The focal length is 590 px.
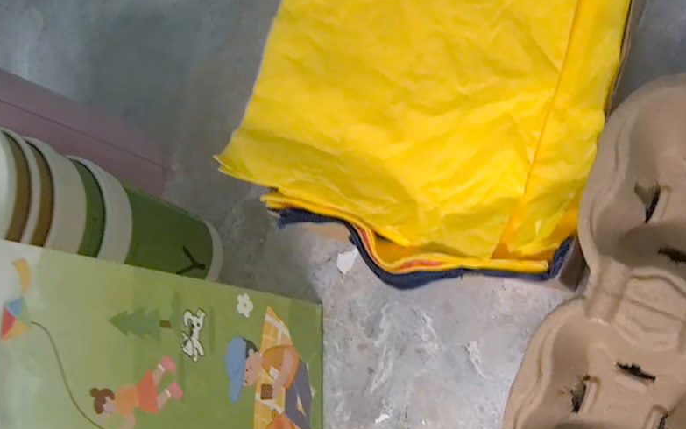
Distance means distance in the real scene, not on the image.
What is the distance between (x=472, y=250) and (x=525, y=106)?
0.293 ft

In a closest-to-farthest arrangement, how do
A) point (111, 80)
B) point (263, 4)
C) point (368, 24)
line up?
1. point (368, 24)
2. point (263, 4)
3. point (111, 80)

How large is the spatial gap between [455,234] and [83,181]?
22.8cm

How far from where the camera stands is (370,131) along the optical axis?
1.344 feet

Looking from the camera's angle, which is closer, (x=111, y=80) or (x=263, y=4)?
(x=263, y=4)

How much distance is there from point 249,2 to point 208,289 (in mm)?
287

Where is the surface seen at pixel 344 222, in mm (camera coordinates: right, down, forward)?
(5, 7, 385)

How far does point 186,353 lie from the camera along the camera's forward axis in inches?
13.02

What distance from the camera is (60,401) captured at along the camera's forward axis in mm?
270

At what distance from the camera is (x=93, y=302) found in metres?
0.292

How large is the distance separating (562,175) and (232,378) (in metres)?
0.222

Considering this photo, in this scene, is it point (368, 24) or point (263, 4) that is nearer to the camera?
point (368, 24)

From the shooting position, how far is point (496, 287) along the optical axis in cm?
38.4

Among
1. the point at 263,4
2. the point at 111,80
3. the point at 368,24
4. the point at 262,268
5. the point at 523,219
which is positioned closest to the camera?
the point at 523,219

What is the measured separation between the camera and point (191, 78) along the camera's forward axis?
1.859 feet

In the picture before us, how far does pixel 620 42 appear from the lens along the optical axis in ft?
1.086

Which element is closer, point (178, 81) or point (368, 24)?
point (368, 24)

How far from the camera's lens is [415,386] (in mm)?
395

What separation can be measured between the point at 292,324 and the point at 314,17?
194 mm

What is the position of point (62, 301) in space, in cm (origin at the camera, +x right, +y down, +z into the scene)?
(-11.7, 3.8, 28.0)

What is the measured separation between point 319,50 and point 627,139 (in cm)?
22.0

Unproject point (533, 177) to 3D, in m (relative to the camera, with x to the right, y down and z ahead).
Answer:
(0.116, -0.021, 0.347)

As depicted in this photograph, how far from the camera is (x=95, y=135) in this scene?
0.506 m
